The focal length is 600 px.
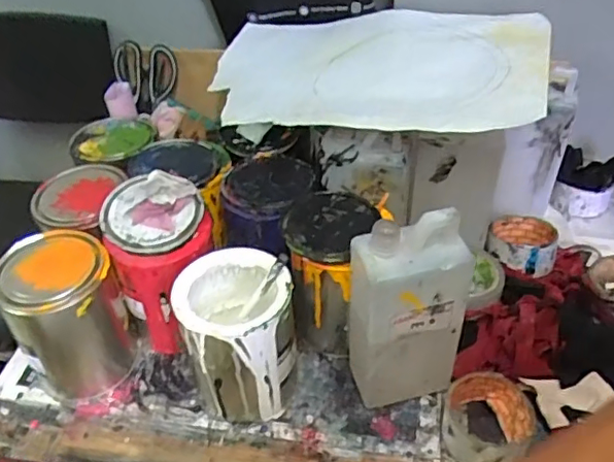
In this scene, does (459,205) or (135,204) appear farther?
(459,205)

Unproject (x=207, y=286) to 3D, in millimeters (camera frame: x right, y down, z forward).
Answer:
(-102, 57, 611)

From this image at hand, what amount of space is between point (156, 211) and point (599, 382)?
479 millimetres

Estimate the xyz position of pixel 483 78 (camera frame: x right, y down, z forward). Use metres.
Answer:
(0.190, -0.164, 0.642)

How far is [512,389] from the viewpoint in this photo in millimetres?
579

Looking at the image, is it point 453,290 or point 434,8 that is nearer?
point 453,290

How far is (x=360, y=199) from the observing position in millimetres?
628

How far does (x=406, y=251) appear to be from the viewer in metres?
0.497

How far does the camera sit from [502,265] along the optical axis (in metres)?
0.726

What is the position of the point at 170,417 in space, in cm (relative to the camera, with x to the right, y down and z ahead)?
(-13.9, 19.0, 60.7)

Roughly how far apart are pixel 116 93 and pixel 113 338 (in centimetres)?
33.4

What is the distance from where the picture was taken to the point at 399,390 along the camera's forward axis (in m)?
0.592

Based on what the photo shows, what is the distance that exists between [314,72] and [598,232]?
44.0 cm

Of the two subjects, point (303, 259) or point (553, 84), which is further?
point (553, 84)

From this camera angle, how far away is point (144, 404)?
621 millimetres

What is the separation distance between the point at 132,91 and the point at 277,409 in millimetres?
490

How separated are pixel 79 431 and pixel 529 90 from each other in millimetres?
572

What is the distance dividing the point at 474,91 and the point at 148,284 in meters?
0.390

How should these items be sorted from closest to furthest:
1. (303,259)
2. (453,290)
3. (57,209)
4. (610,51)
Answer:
(453,290), (303,259), (57,209), (610,51)

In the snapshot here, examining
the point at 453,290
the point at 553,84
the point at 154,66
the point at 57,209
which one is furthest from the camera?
the point at 154,66

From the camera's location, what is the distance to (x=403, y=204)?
62.0cm

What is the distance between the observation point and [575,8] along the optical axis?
2.684 feet

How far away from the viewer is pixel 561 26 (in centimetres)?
85.2
